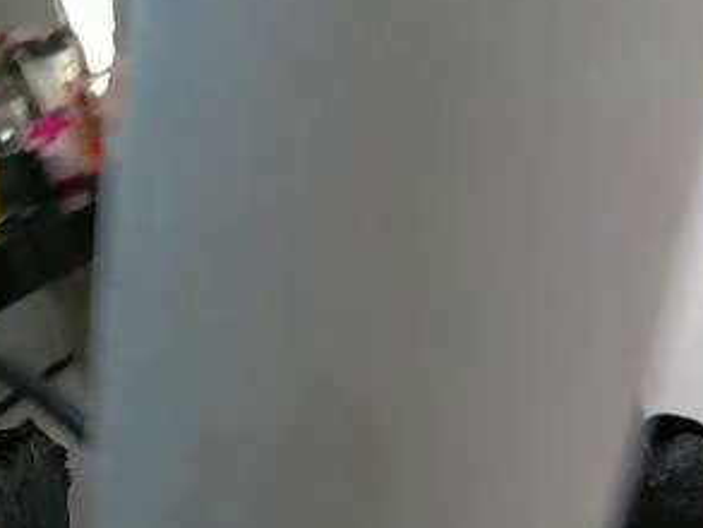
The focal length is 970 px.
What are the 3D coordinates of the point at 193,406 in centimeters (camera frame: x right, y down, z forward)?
(-1.0, 0.9, 6.0)

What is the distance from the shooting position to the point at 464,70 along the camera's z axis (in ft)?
0.180

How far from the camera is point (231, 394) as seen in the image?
0.059m

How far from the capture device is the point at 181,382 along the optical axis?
0.061 metres

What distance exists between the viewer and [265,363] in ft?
0.196

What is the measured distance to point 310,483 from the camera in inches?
2.31

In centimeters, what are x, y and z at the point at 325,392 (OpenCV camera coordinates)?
(-0.2, 0.8, 5.8)

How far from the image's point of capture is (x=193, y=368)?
0.060 metres

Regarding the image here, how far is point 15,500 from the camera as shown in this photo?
7.9cm

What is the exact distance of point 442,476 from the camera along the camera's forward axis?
0.196 feet

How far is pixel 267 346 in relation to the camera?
0.062 metres

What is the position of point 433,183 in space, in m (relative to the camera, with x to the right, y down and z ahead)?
(0.004, -0.004, 0.056)
